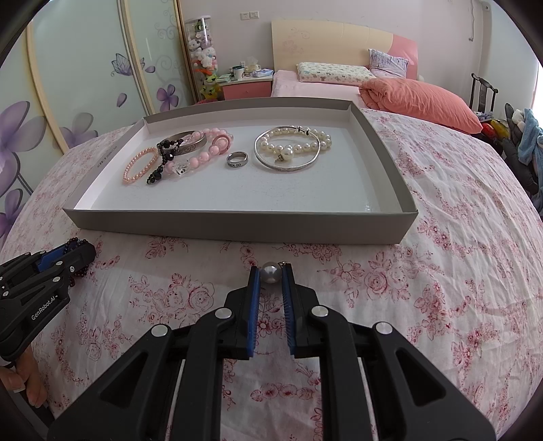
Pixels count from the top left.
### Is the surface at <385, 257> nearer the camera than the surface at <304, 389> is?
No

### What's the distance from my viewpoint to the surface at <163, 143>? Reply in plain English.
The depth is 21.5 centimetres.

### Let me know the depth of the surface at <415, 134>. Reply in plain English.
I'd say 24.7 centimetres.

### Tell me the distance from the viewpoint to the surface at <97, 263>. Reply in plain English.
14.0 centimetres, roughly.

### Find the distance between the surface at <98, 271> and the camera. Reply in plain English.
Approximately 13.5 centimetres.

### Quick one: depth of the surface at <337, 210>? Reply in plain English.
Roughly 15.9 centimetres.

### For the log: distance between the surface at <385, 257> and the surface at <304, 389>? Reply in plain English.
About 10.1 centimetres, straight-line.

